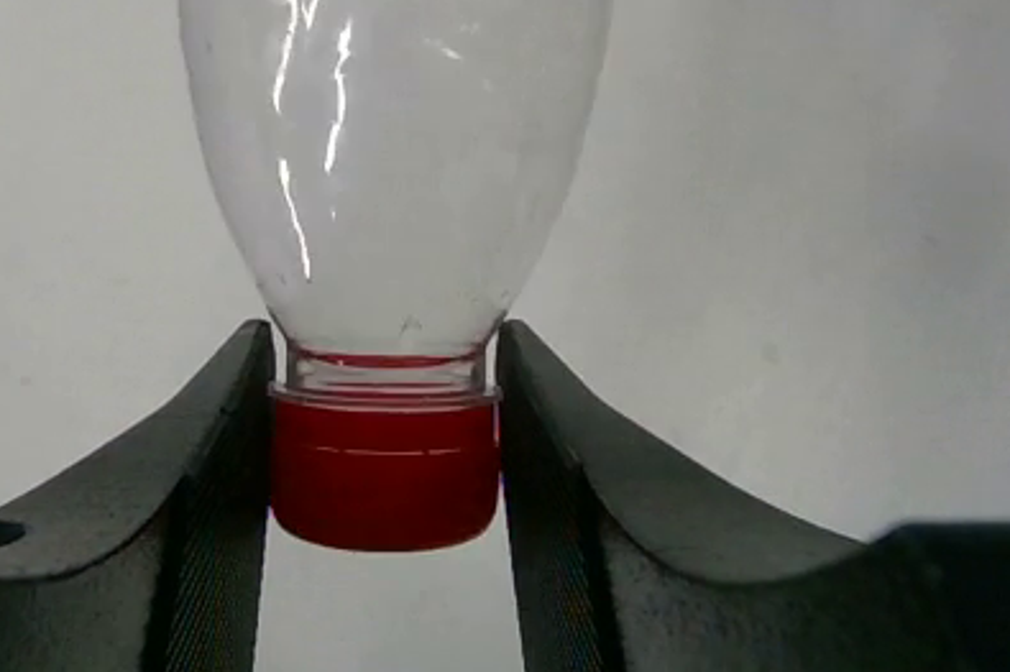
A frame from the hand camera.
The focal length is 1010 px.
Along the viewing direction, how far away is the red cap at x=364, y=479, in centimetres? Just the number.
11.7
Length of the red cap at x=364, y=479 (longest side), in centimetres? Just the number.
2.7
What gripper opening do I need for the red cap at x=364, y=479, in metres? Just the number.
0.017
